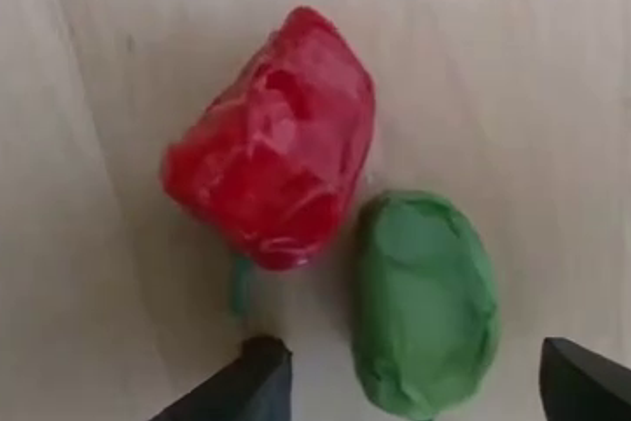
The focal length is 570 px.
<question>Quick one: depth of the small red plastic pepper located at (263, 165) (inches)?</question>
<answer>roughly 2.8 in</answer>
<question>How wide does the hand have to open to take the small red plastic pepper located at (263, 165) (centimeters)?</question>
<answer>roughly 2.9 cm</answer>
